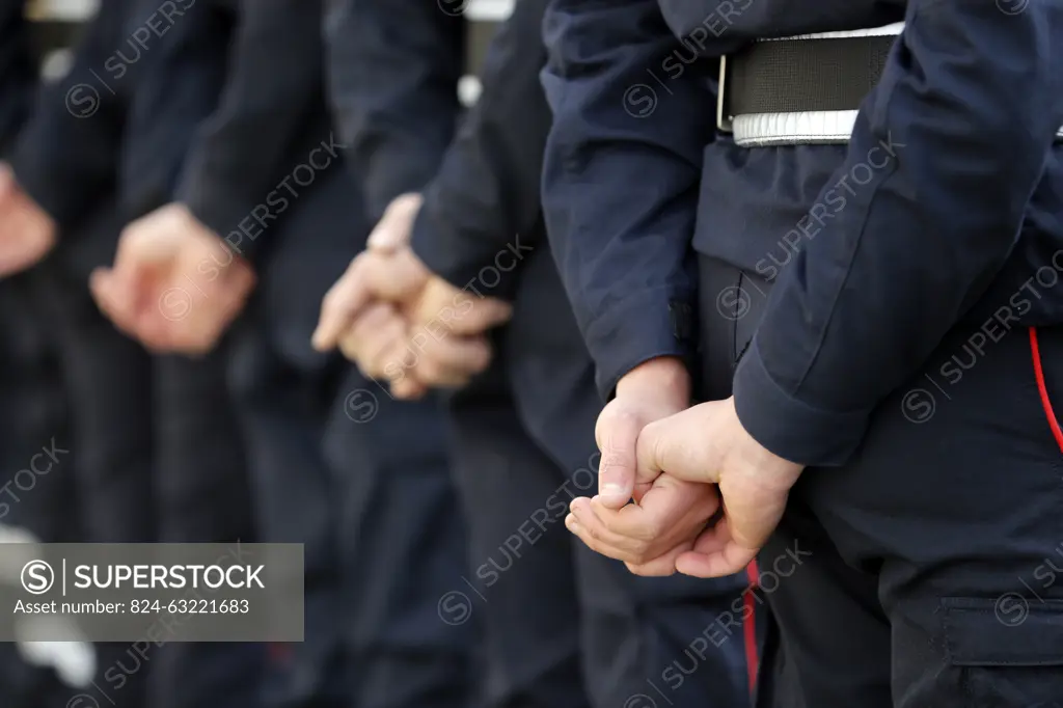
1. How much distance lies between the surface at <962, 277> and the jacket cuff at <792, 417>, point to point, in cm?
18.3 cm
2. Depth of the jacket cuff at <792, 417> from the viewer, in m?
1.732 m
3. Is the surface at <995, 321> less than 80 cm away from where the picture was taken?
Nope
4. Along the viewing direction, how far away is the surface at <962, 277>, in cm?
167.2 cm
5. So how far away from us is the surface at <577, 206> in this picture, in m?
2.047 m
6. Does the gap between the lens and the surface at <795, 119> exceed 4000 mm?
Nope
